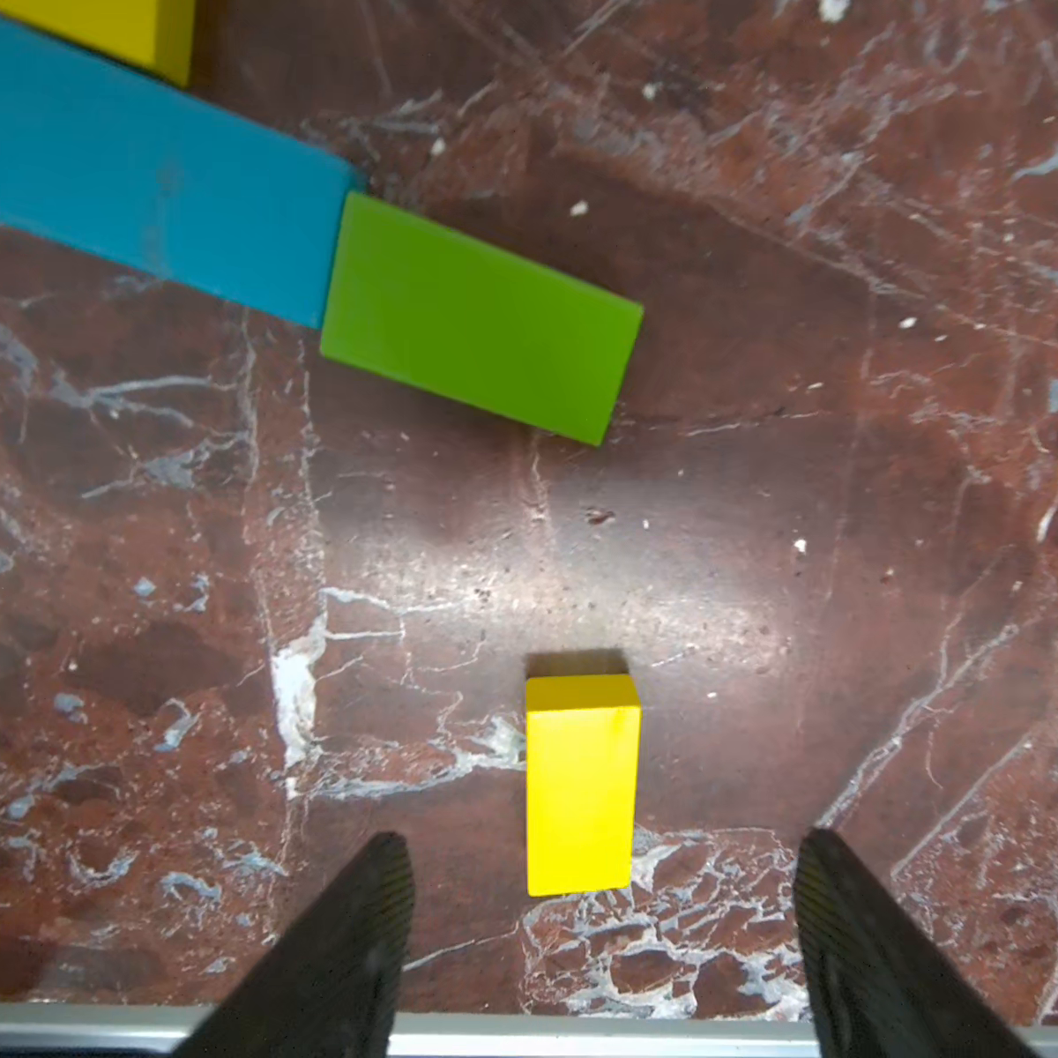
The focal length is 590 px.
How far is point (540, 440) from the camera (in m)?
0.144
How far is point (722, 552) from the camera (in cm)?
16.1
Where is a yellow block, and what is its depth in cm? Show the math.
Pixel: (580, 783)
Edge pixels: (583, 676), (585, 892)
Size in pixels = √((585 - 583)² + (892 - 676)²) = 216 px
Actual size ≈ 6.2 cm
Depth = focal length · actual size / size in pixels = 590 · 6.2 / 216 = 16.9 cm
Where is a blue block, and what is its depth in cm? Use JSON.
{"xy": [144, 168], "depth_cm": 10.6}
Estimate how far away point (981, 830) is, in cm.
21.2
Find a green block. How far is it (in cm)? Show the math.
Pixel: (479, 320)
Edge pixels: (332, 272), (625, 369)
Size in pixels = √((625 - 332)² + (369 - 272)²) = 309 px
Actual size ≈ 6.0 cm
Depth = focal length · actual size / size in pixels = 590 · 6.0 / 309 = 11.5 cm
